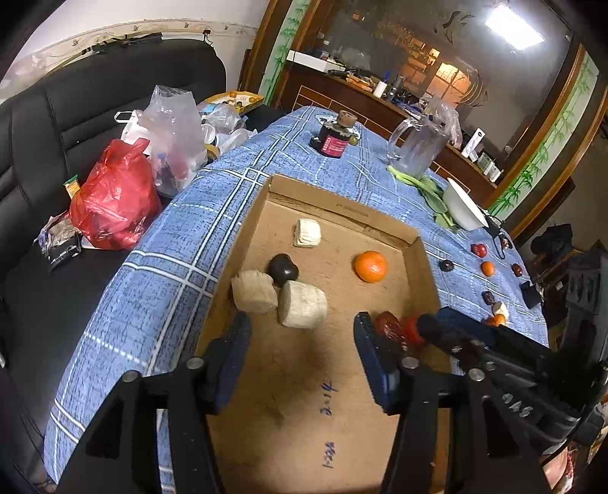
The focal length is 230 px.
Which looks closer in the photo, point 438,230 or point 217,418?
point 217,418

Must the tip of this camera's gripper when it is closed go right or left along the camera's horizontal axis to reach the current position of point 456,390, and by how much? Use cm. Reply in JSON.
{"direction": "right", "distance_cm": 5.6}

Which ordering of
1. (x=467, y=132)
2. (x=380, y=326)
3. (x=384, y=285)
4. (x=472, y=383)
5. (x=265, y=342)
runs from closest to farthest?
(x=472, y=383), (x=265, y=342), (x=380, y=326), (x=384, y=285), (x=467, y=132)

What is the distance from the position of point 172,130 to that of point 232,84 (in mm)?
1039

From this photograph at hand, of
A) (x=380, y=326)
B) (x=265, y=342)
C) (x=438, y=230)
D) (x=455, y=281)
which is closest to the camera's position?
(x=265, y=342)

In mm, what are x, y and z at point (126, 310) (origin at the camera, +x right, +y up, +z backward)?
(-129, -40, -132)

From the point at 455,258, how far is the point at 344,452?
1.163 feet

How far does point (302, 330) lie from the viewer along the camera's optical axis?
0.183 m

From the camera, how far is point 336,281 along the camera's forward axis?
8.97 inches

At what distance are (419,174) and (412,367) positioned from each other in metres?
0.509

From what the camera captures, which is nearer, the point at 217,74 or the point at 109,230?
the point at 109,230

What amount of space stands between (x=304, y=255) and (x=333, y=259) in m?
0.033

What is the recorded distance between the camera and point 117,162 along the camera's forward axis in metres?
0.374

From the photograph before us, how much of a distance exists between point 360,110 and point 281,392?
109.4 cm

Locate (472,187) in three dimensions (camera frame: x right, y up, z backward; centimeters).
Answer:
(79.9, 32.3, -85.9)

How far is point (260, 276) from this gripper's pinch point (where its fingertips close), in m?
0.053

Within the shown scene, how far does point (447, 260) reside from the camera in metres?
0.317

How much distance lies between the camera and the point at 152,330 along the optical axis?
0.434 ft

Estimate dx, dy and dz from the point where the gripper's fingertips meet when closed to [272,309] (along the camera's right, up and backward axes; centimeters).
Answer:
(-2.5, -0.9, -5.7)

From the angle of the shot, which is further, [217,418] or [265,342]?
[265,342]

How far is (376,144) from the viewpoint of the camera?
21.39 inches

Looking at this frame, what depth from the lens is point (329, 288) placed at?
0.218 m

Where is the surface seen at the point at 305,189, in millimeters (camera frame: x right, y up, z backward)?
(3, 74, -252)

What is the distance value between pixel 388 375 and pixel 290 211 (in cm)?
22.0

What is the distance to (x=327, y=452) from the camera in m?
0.126

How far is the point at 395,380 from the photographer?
6.9 cm

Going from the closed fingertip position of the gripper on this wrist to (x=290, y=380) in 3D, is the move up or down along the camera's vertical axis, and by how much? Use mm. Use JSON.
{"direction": "down", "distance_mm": 57}
